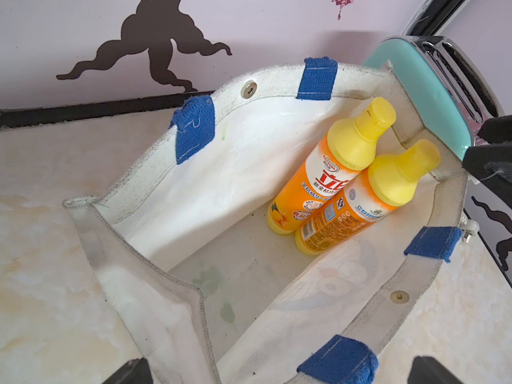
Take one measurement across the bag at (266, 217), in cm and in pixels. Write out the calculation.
Actual size ≈ 19.2 cm
Edge pixels: (179, 110), (378, 353)
Size in pixels = √((378 - 179)² + (353 - 110)²) = 314 px
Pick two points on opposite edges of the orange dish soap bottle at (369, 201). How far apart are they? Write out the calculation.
Actual size ≈ 4.9 cm
Edge pixels: (355, 178), (380, 218)
Size in pixels = √((380 - 355)² + (218 - 178)²) = 47 px
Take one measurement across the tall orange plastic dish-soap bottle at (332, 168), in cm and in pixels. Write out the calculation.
Actual size ≈ 5.1 cm
Edge pixels: (311, 151), (349, 181)
Size in pixels = √((349 - 311)² + (181 - 151)²) = 48 px
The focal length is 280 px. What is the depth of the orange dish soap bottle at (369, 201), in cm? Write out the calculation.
Distance from the camera = focal length · actual size / size in pixels = 280 · 4.9 / 47 = 29.2 cm
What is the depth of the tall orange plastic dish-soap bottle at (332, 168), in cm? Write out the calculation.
Distance from the camera = focal length · actual size / size in pixels = 280 · 5.1 / 48 = 29.8 cm
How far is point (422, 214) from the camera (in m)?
0.297
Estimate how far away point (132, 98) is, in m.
0.459
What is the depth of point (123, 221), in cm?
16.5
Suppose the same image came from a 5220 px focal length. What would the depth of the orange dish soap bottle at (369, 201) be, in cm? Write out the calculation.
Distance from the camera = focal length · actual size / size in pixels = 5220 · 4.9 / 47 = 544.2 cm
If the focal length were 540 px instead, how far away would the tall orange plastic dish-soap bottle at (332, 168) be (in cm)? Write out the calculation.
Distance from the camera = focal length · actual size / size in pixels = 540 · 5.1 / 48 = 57.4 cm
